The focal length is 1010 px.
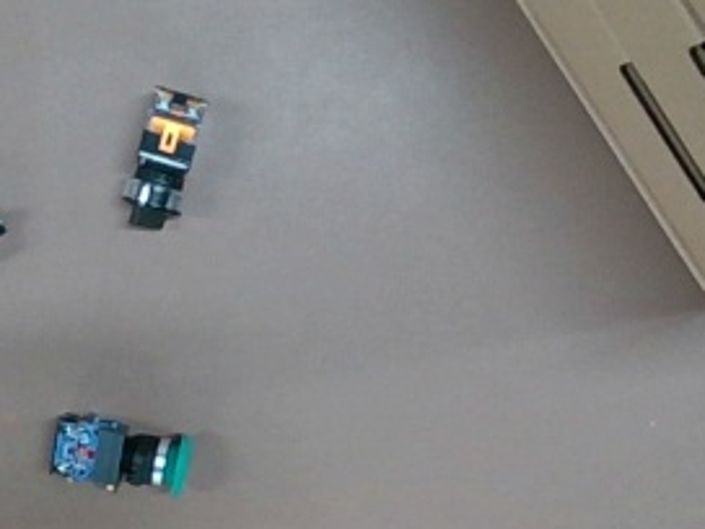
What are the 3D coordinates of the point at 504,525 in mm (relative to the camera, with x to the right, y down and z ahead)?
(95, 165, 630)

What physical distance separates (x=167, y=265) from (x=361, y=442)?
160mm

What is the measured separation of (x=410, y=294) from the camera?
0.611 metres

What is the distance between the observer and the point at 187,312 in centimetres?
59.3

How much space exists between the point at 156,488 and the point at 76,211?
0.174 metres

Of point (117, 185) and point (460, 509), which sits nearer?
point (117, 185)

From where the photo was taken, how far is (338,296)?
0.605 metres

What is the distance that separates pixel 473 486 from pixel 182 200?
9.86 inches

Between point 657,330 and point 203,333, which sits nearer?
point 203,333

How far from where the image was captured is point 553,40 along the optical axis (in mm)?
595

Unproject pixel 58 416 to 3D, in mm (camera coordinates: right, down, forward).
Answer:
(-177, 91, 586)

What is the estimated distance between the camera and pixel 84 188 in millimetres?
579

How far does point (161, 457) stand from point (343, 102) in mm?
232

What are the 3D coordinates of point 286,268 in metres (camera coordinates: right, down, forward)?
(-0.040, 0.003, 0.599)

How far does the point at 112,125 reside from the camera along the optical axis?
579 millimetres

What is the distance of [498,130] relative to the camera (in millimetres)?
610

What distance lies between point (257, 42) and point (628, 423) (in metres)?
0.324

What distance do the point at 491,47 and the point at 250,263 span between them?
18.7 cm

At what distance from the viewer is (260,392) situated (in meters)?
0.603

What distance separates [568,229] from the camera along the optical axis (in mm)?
621

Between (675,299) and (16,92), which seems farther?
(675,299)
